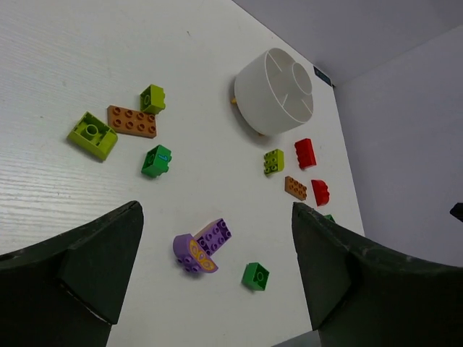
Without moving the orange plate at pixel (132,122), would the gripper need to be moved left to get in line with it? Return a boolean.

True

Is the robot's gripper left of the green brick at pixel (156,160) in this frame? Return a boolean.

False

